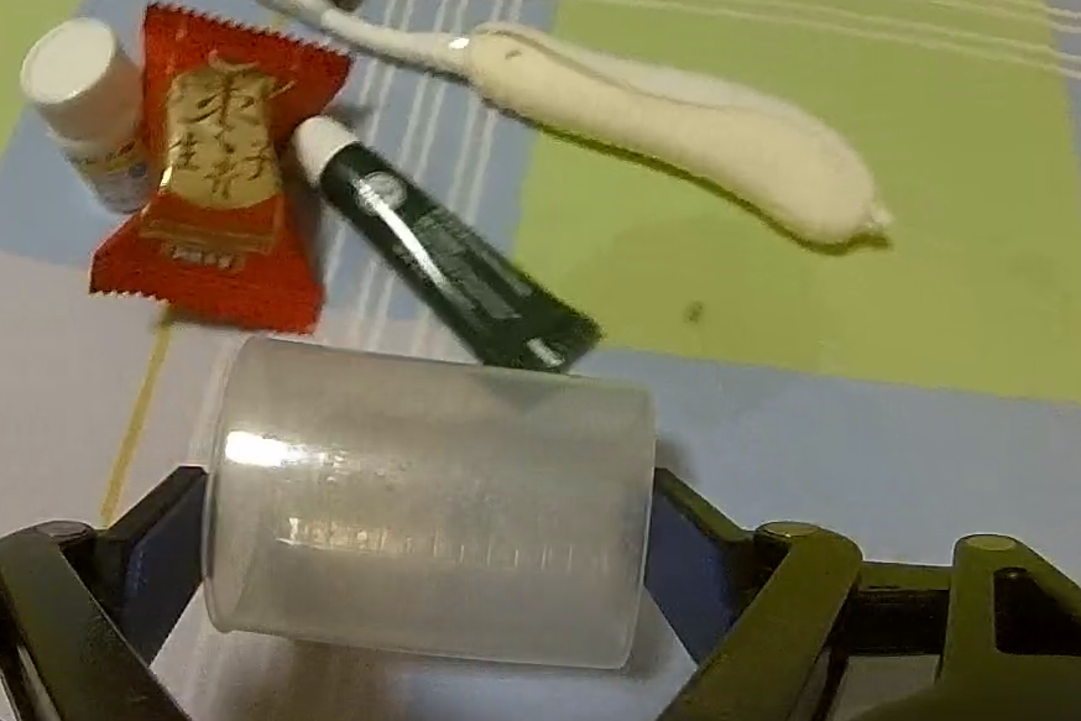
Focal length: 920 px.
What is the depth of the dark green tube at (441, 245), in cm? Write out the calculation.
Actual size ≈ 1.8 cm
Edges: (408, 287), (461, 220)
Size in pixels = √((461 - 408)² + (287 - 220)²) = 85 px
Depth = focal length · actual size / size in pixels = 920 · 1.8 / 85 = 19.5 cm
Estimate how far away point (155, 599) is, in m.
0.103
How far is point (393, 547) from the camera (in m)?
0.117
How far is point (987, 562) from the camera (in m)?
0.075
